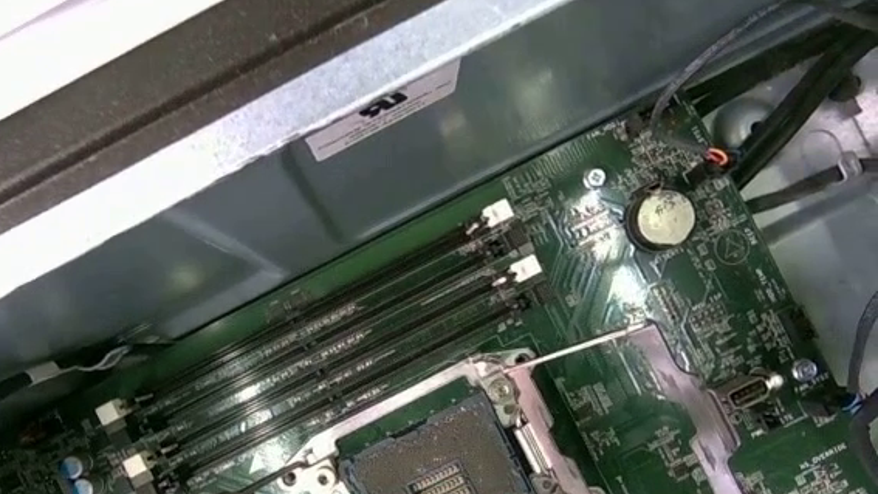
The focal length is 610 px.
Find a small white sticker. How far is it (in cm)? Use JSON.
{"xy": [360, 130], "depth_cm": 11.5}
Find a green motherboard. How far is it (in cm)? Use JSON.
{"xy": [177, 456], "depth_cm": 22.0}
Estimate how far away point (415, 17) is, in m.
0.072
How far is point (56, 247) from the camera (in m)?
0.074
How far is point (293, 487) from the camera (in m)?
0.221
